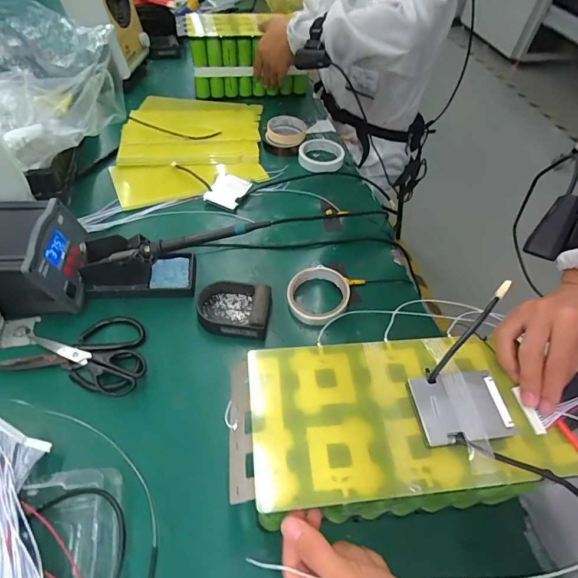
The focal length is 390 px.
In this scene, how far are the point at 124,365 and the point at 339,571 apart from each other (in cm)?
35.2

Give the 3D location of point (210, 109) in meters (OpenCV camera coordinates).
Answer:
(-0.183, -0.419, 0.919)

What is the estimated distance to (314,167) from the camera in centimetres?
77.7

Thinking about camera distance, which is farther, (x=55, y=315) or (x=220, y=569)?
(x=55, y=315)

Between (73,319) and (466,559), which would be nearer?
(466,559)

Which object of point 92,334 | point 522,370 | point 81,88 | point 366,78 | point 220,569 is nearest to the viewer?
point 522,370

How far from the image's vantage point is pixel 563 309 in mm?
355

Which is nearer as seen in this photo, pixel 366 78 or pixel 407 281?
pixel 407 281

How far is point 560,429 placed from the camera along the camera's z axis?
1.127 feet

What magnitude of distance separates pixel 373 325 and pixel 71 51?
2.064ft

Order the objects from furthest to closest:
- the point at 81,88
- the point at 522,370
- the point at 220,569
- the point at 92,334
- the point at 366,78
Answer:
the point at 366,78
the point at 81,88
the point at 92,334
the point at 220,569
the point at 522,370

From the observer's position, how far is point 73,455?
0.451 meters

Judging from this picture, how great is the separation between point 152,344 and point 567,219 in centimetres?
51.0

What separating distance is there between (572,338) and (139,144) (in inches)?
30.26

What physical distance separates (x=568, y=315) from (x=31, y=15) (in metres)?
0.825

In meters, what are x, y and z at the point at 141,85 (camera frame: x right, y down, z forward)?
(-0.364, -0.502, 0.968)

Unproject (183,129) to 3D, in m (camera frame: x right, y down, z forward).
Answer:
(-0.221, -0.333, 0.821)

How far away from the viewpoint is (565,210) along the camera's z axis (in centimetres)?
41.3

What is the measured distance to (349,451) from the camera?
1.071 feet

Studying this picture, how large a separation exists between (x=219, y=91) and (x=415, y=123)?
0.567 metres

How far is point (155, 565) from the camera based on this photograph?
0.385 meters

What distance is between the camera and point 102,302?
560mm

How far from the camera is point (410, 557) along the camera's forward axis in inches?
16.93
